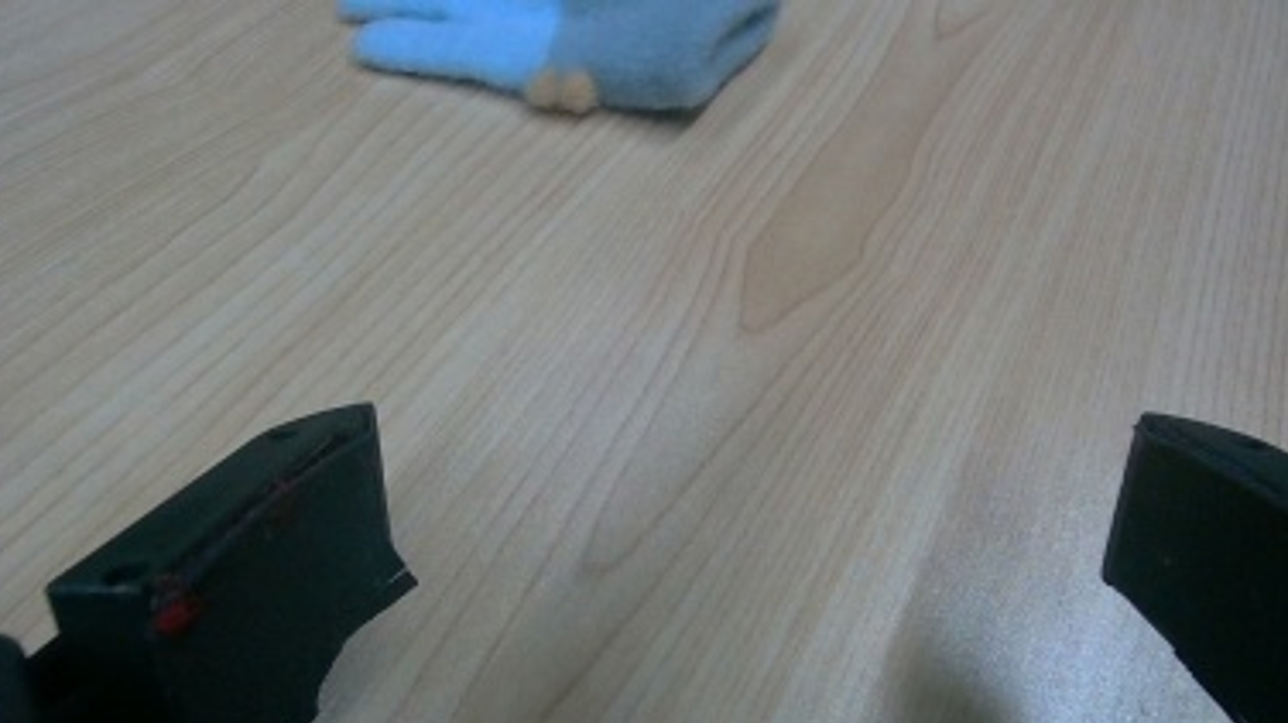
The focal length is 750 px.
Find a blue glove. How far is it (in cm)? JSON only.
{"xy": [645, 56], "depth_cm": 18.2}
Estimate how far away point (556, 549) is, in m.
0.124
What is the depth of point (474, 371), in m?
0.146
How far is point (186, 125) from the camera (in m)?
0.195
